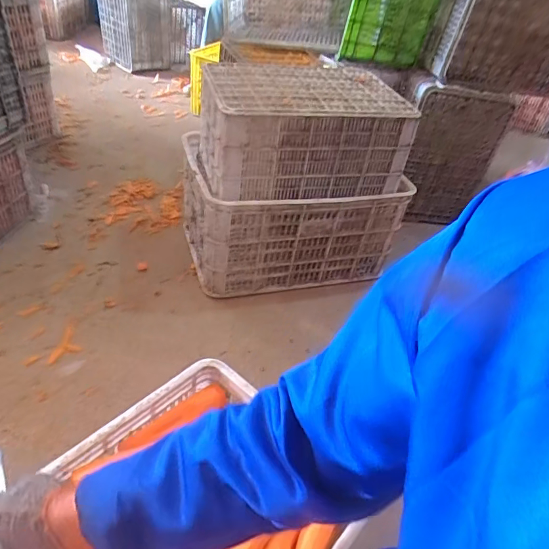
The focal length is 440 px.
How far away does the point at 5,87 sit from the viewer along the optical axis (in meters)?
1.255

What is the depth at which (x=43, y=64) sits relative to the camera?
188.2 cm

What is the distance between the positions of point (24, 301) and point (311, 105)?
93.4 cm

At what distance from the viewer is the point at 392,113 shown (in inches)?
41.40

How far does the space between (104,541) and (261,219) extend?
823mm

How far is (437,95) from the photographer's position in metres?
1.370

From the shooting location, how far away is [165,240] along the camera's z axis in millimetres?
1477

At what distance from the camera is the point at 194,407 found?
2.413 feet

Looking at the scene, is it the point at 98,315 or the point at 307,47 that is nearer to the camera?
the point at 98,315

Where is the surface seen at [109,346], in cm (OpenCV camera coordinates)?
(-41.4, 18.0, 109.7)

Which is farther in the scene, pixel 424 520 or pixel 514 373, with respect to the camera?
pixel 424 520

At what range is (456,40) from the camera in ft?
4.147

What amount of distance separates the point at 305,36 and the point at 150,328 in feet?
3.857

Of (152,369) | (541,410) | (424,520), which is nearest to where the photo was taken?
(541,410)

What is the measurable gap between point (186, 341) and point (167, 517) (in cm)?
77.6

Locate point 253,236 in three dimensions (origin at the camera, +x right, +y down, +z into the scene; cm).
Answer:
(-5.6, -9.9, 114.5)

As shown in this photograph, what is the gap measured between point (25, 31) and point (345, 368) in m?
2.034

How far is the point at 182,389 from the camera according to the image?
2.371 feet

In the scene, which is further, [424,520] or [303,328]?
[303,328]

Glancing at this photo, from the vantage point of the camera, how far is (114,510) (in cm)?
38.8

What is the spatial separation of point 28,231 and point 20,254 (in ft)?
0.430

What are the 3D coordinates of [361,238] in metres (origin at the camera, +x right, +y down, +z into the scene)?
(0.255, -0.107, 1.280)

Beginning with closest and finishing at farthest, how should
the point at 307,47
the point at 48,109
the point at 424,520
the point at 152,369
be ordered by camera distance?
the point at 424,520 → the point at 152,369 → the point at 307,47 → the point at 48,109
